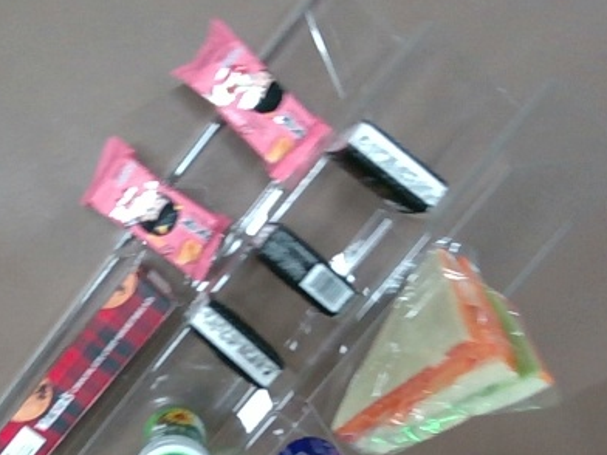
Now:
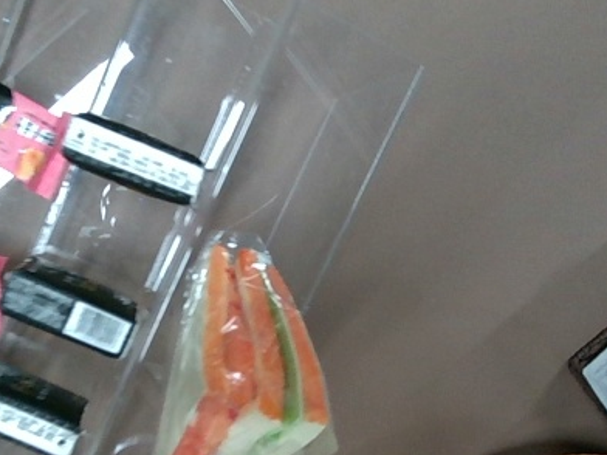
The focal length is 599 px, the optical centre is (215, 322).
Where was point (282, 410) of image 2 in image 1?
[518, 367]
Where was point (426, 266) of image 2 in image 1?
[543, 321]
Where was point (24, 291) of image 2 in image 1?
[282, 244]
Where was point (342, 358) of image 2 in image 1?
hidden
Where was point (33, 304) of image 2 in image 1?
[285, 255]
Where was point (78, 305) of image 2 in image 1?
[317, 266]
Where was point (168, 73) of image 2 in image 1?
[385, 110]
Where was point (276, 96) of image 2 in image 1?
[463, 151]
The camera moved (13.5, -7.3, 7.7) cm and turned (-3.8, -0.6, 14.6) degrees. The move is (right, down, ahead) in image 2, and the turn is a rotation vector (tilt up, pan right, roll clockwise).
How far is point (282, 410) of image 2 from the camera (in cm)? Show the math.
In image 1: (518, 367)
Lens distortion: small
With the camera's turn undone = (518, 367) rotated by (3.8, 0.6, -14.6) degrees = (523, 249)
Parallax in x = 523 - 282 = 241 px
Pixels from centre = 523 - 215 = 308 px
Depth = (focal length * move right - pixels from centre * move ahead) / parallax = (599 * 13.5 - 308 * 7.7) / 241 = (8086.5 - 2371.6) / 241 = 5714.9 / 241 = 23.7 cm
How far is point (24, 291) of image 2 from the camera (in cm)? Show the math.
In image 1: (282, 244)
Lens distortion: small
With the camera's turn undone = (282, 244) rotated by (3.8, 0.6, -14.6) degrees = (262, 188)
Parallax in x = 262 - 24 = 238 px
Pixels from centre = 262 - 215 = 47 px
Depth = (focal length * move right - pixels from centre * move ahead) / parallax = (599 * 13.5 - 47 * 7.7) / 238 = (8086.5 - 361.9) / 238 = 7724.6 / 238 = 32.5 cm
